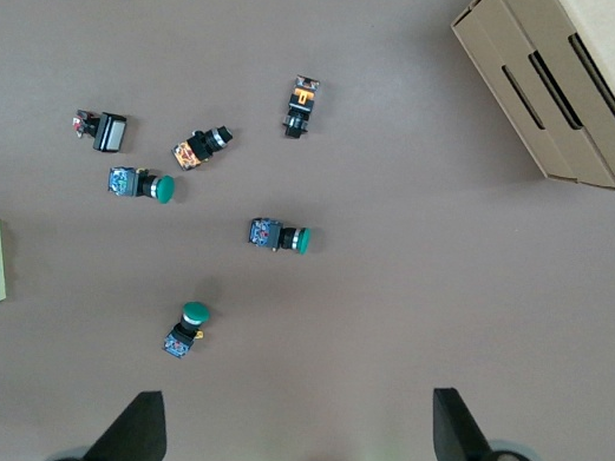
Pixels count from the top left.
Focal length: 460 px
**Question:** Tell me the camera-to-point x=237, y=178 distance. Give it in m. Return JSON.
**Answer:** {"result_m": 0.636}

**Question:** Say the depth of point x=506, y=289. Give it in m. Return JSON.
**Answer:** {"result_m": 0.642}

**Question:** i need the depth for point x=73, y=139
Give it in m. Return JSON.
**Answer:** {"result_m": 0.640}

